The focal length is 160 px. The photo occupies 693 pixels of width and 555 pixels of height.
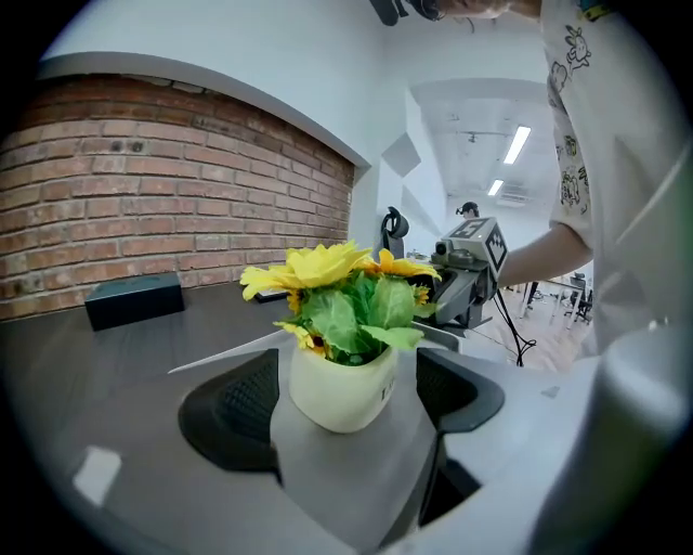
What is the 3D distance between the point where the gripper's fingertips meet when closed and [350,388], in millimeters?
35

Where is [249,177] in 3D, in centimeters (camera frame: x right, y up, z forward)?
(-36.7, 36.2, 50.1)

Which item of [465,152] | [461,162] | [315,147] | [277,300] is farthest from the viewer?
[461,162]

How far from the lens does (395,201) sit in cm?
110.7

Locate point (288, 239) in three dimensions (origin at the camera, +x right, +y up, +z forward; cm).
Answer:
(-27.1, 16.1, 70.6)

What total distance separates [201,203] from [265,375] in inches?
23.96

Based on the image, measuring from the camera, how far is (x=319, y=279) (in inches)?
3.70

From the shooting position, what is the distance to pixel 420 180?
1771mm

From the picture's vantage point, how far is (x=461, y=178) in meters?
3.44

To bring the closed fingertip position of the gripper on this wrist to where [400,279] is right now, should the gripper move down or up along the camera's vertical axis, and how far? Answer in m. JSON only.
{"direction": "up", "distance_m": 0.049}

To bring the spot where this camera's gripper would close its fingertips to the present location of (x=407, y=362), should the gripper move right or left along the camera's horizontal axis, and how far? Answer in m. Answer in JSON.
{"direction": "right", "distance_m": 0.082}

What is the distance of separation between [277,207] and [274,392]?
0.70m

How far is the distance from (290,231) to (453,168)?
4.30 metres

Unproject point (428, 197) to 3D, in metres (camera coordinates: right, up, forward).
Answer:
(1.212, 1.168, 2.214)

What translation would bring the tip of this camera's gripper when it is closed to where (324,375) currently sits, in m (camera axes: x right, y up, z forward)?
(-0.027, -0.026, 0.005)

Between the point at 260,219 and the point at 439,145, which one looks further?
the point at 439,145

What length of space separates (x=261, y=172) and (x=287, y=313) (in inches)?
21.60

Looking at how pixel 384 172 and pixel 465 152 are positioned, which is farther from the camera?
pixel 465 152

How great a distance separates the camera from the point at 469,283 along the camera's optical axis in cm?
16.2

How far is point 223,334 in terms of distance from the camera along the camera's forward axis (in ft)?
0.83

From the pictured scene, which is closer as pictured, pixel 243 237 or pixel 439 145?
pixel 243 237

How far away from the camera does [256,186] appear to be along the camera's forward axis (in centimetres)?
53.2

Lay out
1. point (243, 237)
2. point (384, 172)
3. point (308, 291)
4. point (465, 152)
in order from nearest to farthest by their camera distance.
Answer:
point (308, 291)
point (243, 237)
point (384, 172)
point (465, 152)

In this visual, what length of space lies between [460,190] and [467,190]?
7.84 inches

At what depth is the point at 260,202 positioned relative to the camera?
562 mm

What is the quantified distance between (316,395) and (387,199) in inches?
43.60

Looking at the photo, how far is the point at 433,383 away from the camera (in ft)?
0.20
